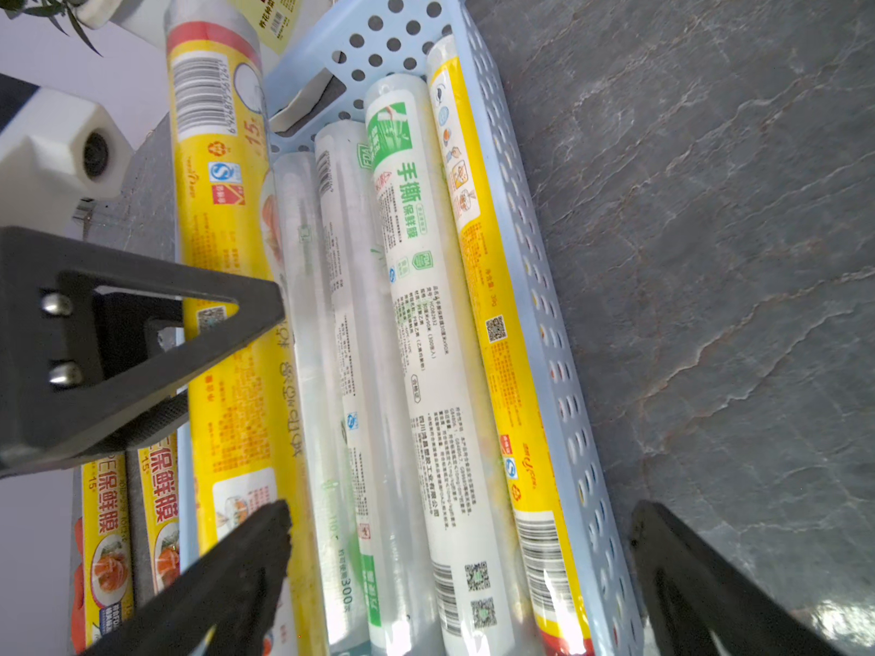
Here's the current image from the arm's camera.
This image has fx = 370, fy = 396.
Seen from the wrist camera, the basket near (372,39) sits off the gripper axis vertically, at 5.1 inches up.
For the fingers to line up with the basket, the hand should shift 2.0 inches to the left.
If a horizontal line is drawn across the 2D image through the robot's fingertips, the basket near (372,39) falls above it.
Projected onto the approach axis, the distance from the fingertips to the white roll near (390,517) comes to 2.6 inches.
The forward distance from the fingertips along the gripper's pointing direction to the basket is 7.6 inches.
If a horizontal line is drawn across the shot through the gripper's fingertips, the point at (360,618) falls below it.
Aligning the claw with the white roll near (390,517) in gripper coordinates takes 1.4 inches to the left and 3.3 inches down.
